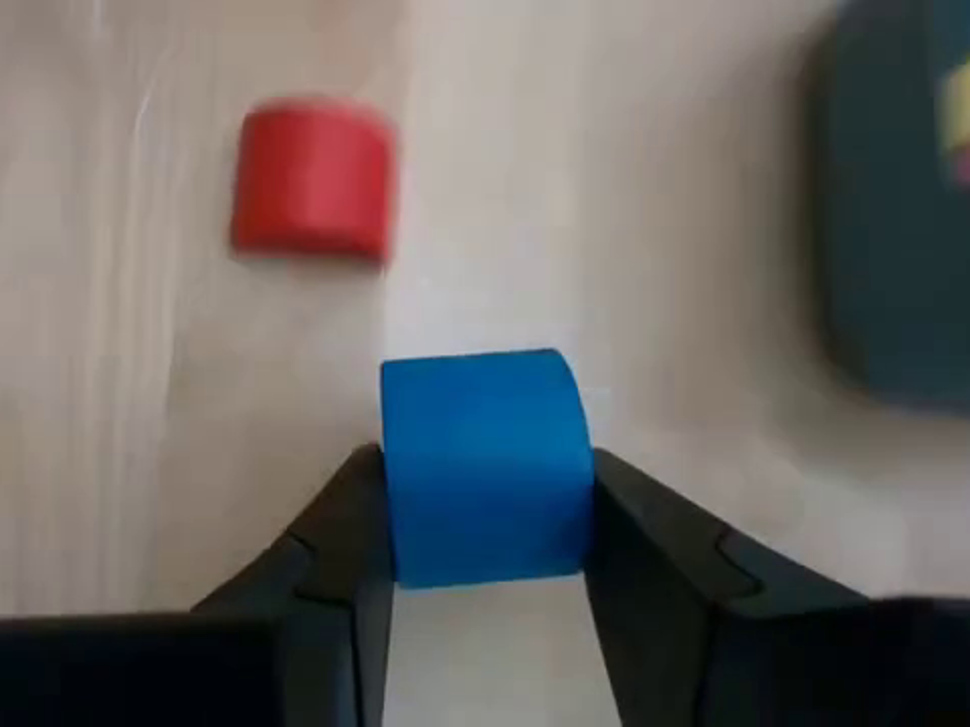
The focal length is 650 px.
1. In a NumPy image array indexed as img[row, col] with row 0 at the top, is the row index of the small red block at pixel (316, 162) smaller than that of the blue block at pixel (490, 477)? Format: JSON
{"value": "yes"}
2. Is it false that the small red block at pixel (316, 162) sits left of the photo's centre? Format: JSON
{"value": "no"}
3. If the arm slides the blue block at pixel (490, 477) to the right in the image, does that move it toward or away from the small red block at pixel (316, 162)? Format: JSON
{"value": "away from"}
